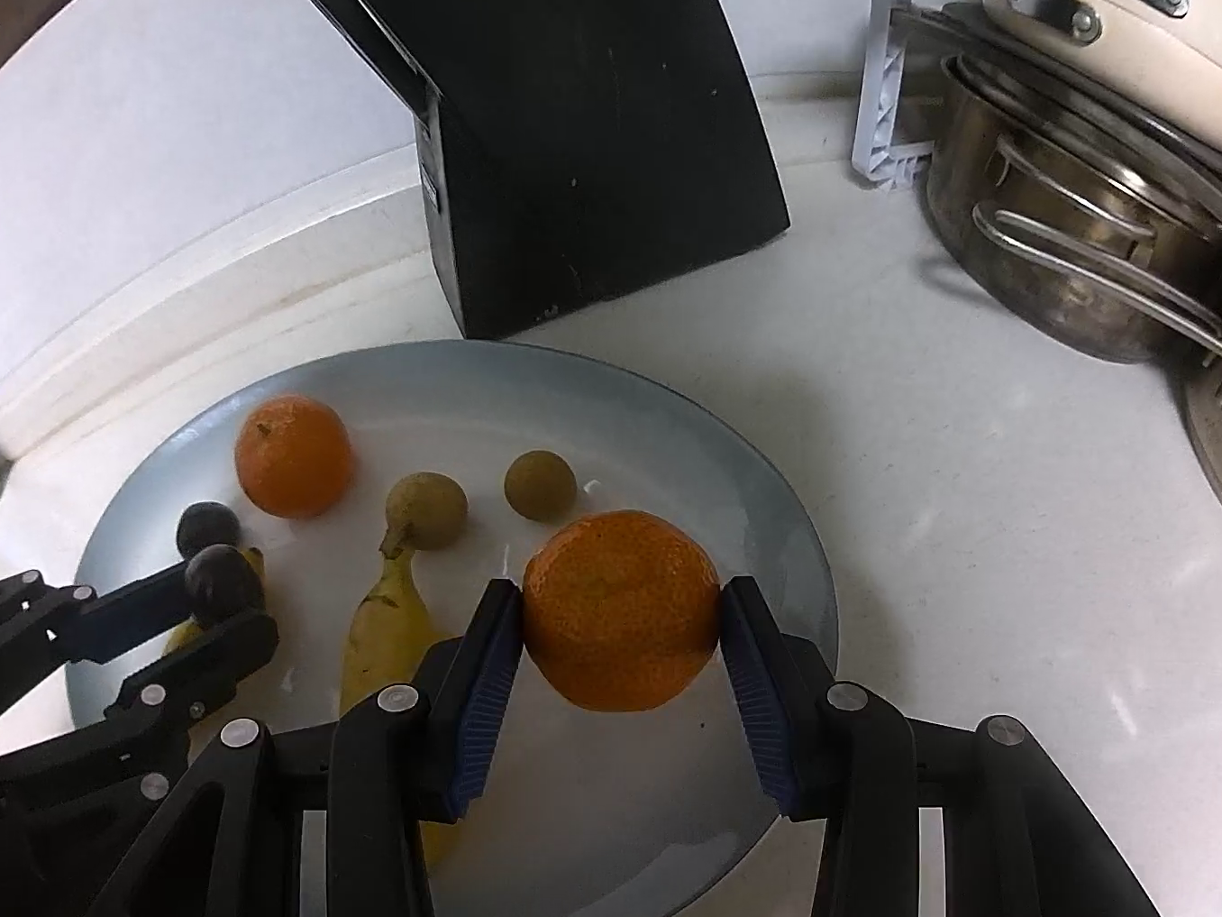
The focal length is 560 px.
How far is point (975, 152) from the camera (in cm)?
20.6
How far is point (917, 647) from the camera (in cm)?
15.0
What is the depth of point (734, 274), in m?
0.260
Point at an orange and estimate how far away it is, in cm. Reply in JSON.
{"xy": [619, 620], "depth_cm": 10.4}
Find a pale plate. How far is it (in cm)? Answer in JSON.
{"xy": [604, 824], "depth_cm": 12.5}
